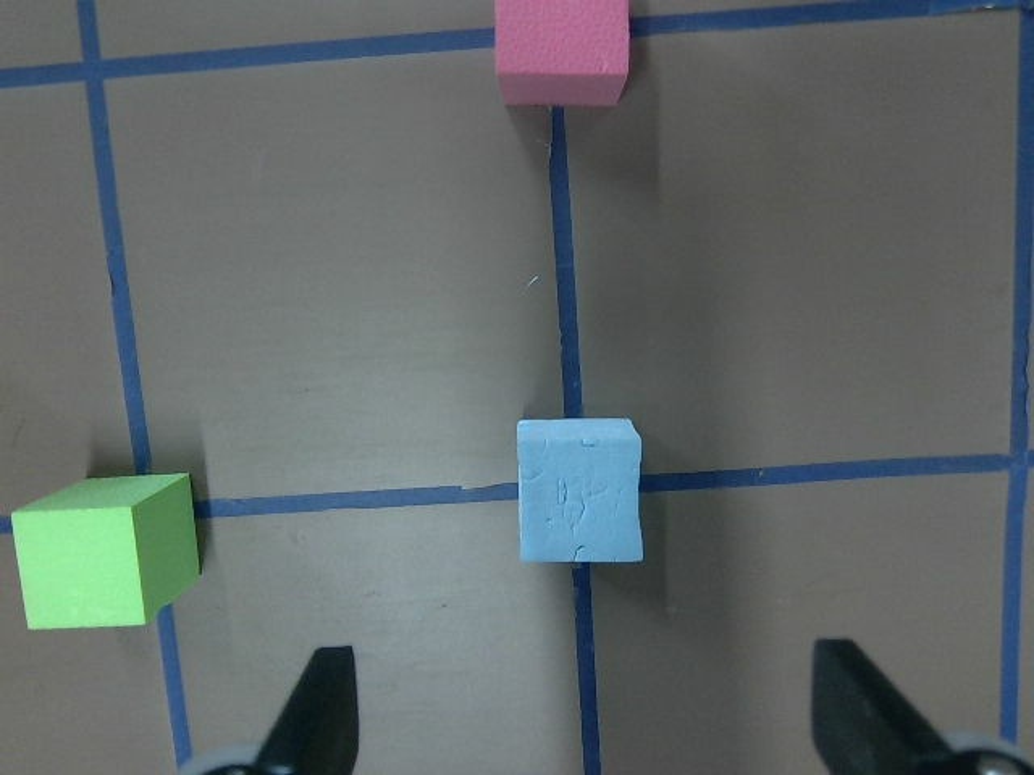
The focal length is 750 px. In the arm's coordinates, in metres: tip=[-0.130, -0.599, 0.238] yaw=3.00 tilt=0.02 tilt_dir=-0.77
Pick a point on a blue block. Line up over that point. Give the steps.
Blue block: at (579, 464)
Going straight down, the gripper lands at: (558, 470)
Error right in the image ~ 0.011 m
Error up in the image ~ 0.003 m
Image right, in the arm's axes = (cos(yaw), sin(yaw)) = (cos(3.00), sin(3.00)) = (-0.990, 0.141)
Image up, in the arm's axes = (-sin(yaw), cos(yaw)) = (-0.141, -0.990)
Move = error right * image right + error up * image up = 0.011 * (-0.990, 0.141) + 0.003 * (-0.141, -0.990) = (-0.011, -0.001) m
Target = tip + move = (-0.130, -0.599) + (-0.011, -0.001) = (-0.141, -0.600) m
Length of the move = sqrt((-0.011)**2 + (-0.001)**2) = 0.011 m
Lined up before the move (within 0.02 m)? 0.011 < 0.02, so yes
